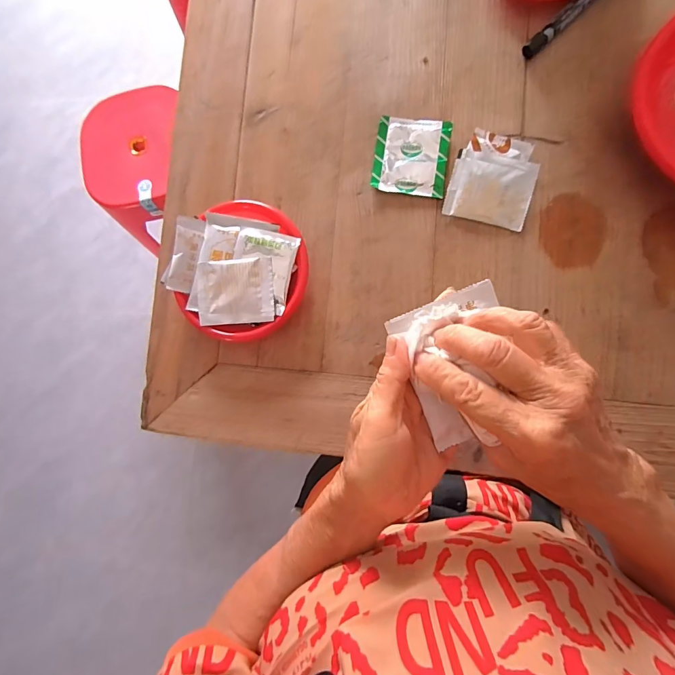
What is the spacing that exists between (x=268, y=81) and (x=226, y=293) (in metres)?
0.24

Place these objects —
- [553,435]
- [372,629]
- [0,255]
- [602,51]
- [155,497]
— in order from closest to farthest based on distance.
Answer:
[553,435] → [372,629] → [602,51] → [155,497] → [0,255]

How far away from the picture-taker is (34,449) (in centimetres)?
140.5

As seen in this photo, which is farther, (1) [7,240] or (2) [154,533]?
(1) [7,240]

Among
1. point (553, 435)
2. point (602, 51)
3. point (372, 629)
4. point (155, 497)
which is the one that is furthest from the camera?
point (155, 497)

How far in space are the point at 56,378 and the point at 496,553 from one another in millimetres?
1615

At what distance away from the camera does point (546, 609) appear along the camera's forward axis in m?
0.21

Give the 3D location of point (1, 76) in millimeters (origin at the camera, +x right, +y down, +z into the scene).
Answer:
(-1262, -982, 1451)

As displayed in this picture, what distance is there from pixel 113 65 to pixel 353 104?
1.63 metres

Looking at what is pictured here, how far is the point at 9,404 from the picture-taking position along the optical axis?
139.8 centimetres

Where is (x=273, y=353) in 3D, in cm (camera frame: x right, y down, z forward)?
(-6.8, 1.7, 41.1)

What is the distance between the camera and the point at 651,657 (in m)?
0.20

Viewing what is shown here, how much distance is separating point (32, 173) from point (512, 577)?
75.67 inches

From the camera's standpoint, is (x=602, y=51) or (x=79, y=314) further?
(x=79, y=314)

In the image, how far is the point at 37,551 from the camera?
145.2cm

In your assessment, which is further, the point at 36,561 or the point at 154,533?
the point at 36,561

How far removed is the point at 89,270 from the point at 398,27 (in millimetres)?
1383

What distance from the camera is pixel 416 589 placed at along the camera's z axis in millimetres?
238

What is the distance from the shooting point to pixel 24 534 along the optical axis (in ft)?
4.71

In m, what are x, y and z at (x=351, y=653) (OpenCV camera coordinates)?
(0.007, 0.166, 0.204)

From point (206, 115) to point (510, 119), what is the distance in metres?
0.33

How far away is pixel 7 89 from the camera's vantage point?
1.46 metres

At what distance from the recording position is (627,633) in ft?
0.70
